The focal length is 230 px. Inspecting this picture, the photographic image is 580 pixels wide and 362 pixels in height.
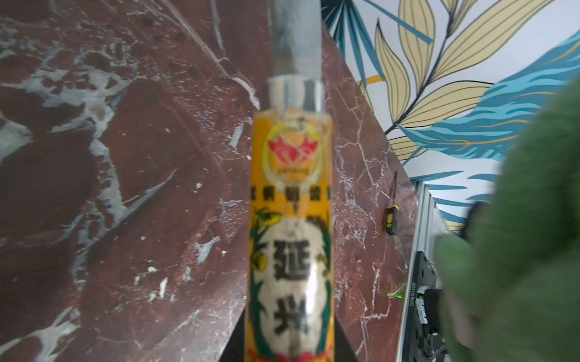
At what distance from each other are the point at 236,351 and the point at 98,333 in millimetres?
134

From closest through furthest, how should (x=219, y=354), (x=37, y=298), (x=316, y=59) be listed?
(x=316, y=59), (x=37, y=298), (x=219, y=354)

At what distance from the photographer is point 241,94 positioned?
0.267 metres

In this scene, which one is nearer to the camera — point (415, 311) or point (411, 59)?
point (415, 311)

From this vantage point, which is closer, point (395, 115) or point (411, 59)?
point (411, 59)

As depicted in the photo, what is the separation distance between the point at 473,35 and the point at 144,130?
0.558m

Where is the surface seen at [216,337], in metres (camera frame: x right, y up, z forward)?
(-0.057, -0.115, 0.183)

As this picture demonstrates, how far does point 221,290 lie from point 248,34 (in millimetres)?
289

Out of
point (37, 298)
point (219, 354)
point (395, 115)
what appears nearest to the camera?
point (37, 298)

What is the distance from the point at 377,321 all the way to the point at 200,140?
1.059ft

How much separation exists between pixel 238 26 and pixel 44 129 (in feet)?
0.767

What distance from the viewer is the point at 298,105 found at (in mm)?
54

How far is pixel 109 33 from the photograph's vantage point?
184 mm

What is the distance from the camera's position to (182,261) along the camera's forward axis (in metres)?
0.180

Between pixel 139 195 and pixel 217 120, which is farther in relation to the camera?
pixel 217 120

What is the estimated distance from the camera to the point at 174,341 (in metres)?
0.164

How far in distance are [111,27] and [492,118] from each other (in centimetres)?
63.9

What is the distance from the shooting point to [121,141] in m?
0.172

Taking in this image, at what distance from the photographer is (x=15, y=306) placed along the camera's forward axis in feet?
0.394

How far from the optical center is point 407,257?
44.9 centimetres

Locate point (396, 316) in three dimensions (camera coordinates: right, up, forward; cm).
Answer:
(16.7, -19.7, 36.9)

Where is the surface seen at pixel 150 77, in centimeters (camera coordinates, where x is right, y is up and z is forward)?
(-12.2, 8.6, 19.9)

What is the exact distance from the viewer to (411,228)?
0.499 metres
